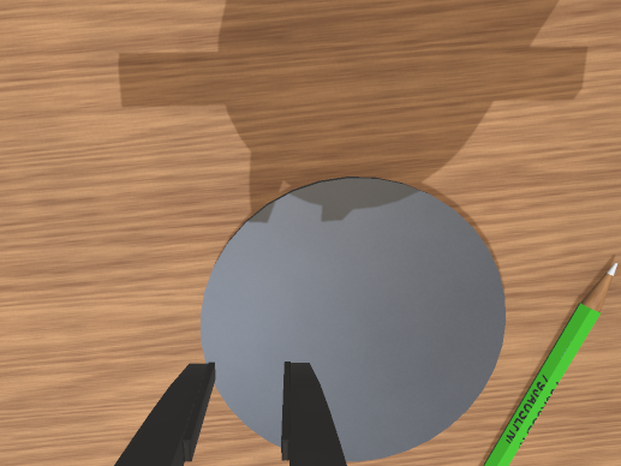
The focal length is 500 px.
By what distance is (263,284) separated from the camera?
0.515ft

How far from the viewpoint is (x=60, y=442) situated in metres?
0.171

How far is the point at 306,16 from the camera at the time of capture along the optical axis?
0.144m

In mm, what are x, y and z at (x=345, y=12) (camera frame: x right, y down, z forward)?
(10, -63, 144)

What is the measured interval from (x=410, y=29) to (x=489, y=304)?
0.089m

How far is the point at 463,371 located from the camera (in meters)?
0.168

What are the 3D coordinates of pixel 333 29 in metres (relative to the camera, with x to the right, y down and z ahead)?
(0.006, -0.059, 0.145)

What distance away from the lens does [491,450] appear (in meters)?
0.179

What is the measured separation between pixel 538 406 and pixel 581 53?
4.46 inches

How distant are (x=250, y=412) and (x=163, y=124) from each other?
3.88 inches

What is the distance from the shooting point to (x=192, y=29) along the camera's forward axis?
0.143 m

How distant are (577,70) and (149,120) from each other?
128 mm

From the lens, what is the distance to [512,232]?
0.530 feet

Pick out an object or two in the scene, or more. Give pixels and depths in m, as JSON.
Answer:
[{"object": "pencil", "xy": [542, 387], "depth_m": 0.168}, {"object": "coaster", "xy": [356, 312], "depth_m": 0.161}]

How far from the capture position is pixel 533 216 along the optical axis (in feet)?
0.528
